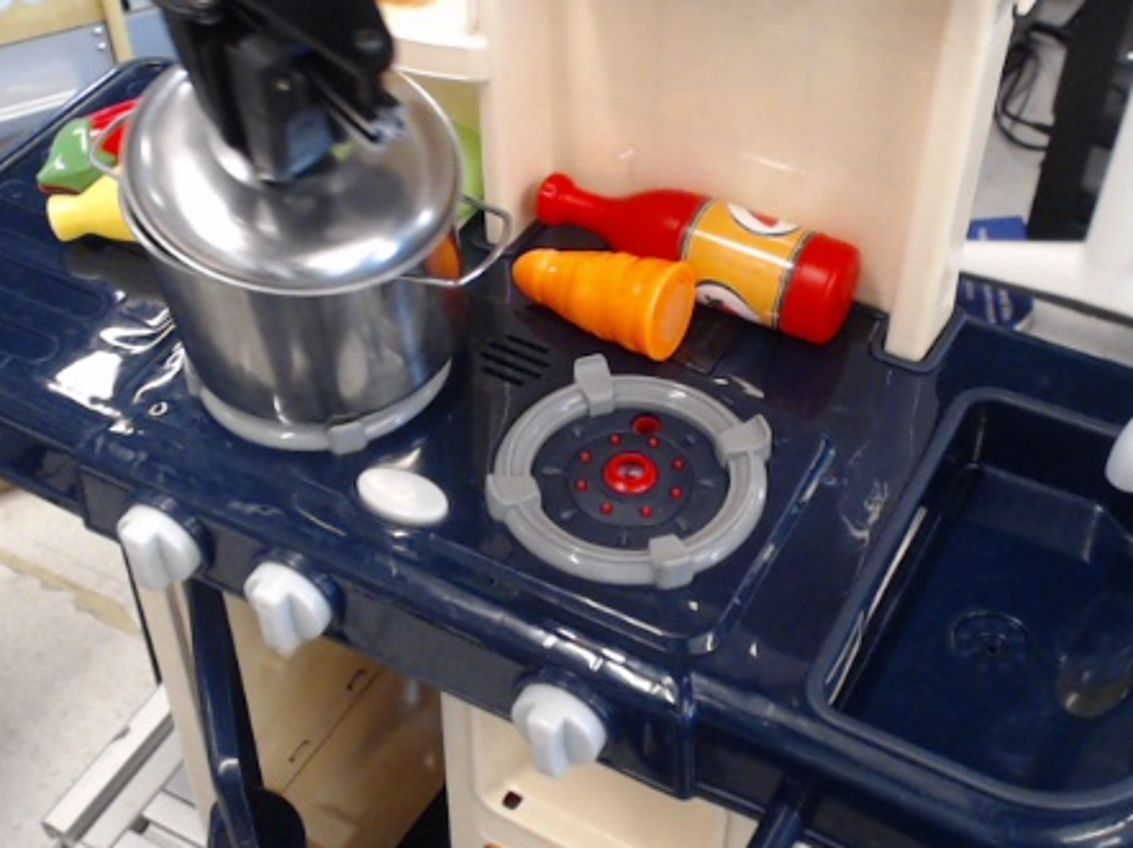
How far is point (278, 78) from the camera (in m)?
0.367
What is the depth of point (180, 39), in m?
0.395
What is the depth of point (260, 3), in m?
0.355
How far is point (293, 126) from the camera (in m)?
0.383
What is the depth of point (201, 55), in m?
0.399
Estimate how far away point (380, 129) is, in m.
0.367
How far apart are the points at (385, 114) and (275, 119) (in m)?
0.033
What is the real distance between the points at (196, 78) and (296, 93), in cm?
4.6
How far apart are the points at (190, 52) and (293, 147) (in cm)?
3.7
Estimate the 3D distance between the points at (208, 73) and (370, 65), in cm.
7.8
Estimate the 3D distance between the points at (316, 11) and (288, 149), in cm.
4.8
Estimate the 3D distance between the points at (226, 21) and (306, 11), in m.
0.054
